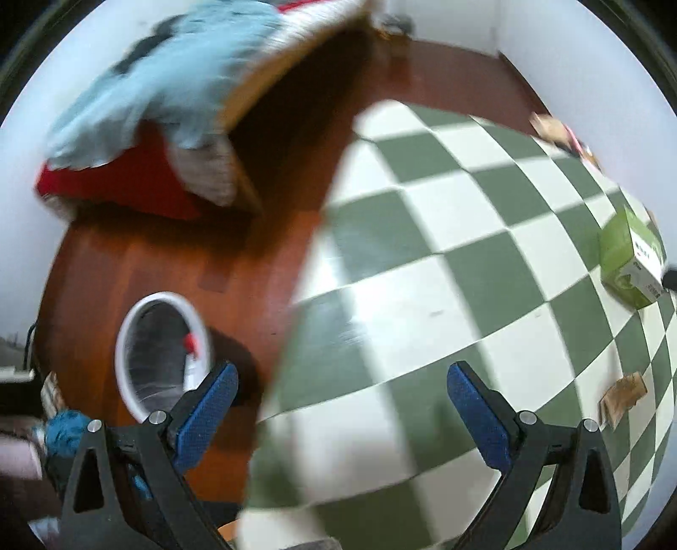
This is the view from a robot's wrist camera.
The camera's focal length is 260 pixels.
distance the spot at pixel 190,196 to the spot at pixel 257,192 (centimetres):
25
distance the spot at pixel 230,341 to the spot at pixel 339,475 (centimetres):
48
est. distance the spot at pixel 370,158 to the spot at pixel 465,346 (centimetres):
19
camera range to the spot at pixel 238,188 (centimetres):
63
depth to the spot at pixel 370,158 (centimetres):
23
